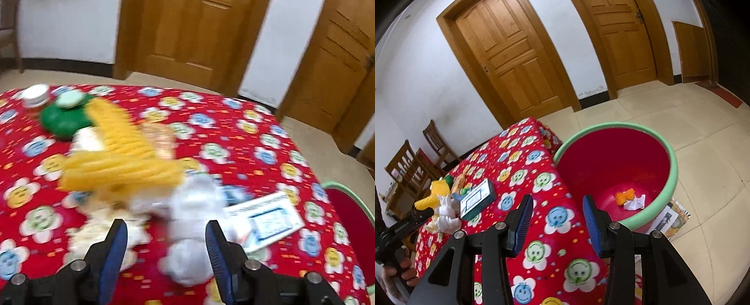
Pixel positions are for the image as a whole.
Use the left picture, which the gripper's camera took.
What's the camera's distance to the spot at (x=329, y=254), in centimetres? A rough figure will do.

20 centimetres

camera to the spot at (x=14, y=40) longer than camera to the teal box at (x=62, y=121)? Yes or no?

yes

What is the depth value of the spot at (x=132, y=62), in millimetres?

1645 millimetres

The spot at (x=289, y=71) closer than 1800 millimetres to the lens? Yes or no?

yes

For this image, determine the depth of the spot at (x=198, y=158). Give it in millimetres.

268 millimetres

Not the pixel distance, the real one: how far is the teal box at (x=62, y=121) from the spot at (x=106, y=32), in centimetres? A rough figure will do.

147 centimetres

